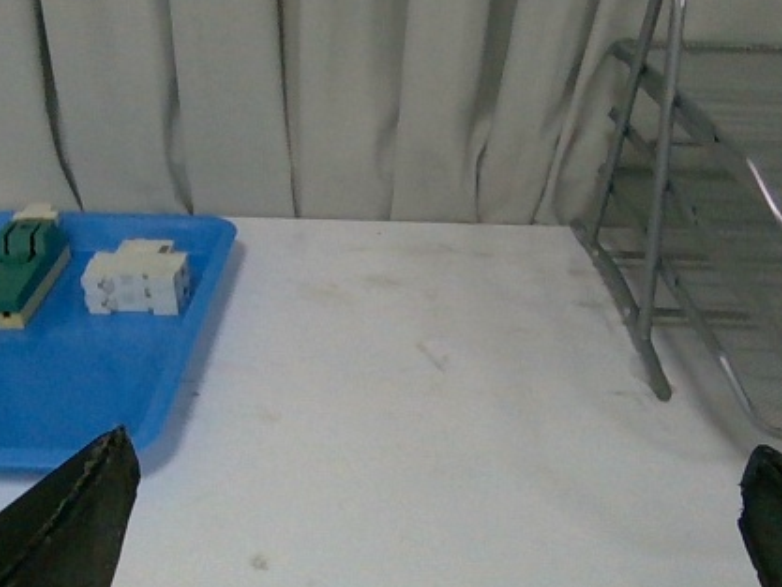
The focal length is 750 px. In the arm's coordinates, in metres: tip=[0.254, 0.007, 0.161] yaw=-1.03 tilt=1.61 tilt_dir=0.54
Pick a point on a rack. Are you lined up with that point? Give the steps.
Rack: at (781, 225)
Where the gripper would land if it went straight down: below the picture
Error right in the picture ≈ 0.221 m
Error up in the picture ≈ 0.290 m
Picture right, in the arm's axes = (cos(yaw), sin(yaw)) = (cos(-1.03), sin(-1.03)) = (0.515, -0.857)
Picture up, in the arm's axes = (-sin(yaw), cos(yaw)) = (0.857, 0.515)
Move = error right × picture right + error up × picture up = 0.221 × (0.515, -0.857) + 0.290 × (0.857, 0.515) = (0.362, -0.040) m
New position = tip + move = (0.254, 0.007) + (0.362, -0.040) = (0.616, -0.033) m
Length of the move = √(0.362² + (-0.040)²) = 0.364 m
Lined up (within 0.02 m)? 0.364 ≥ 0.02, so no
